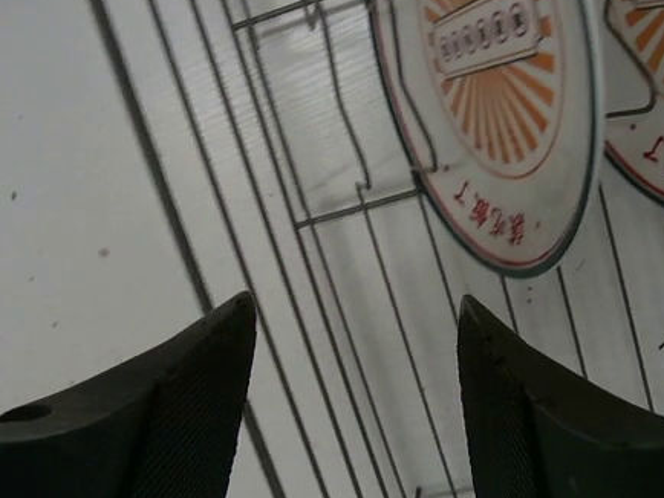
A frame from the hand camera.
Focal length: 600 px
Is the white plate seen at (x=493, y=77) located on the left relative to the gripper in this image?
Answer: No
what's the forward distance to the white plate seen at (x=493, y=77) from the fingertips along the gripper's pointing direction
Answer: 4.6 inches
